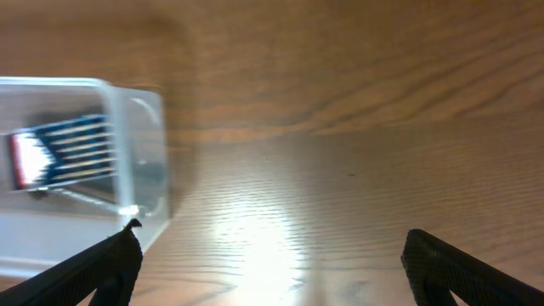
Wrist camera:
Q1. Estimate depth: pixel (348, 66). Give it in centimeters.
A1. 27.8 centimeters

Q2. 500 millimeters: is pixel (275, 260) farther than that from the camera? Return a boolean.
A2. False

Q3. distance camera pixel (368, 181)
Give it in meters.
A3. 0.299 meters

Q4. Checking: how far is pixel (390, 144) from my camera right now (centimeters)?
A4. 28.8 centimeters

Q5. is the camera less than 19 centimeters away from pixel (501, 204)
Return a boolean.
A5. False

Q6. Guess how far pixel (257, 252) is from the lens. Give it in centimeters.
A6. 33.5 centimeters

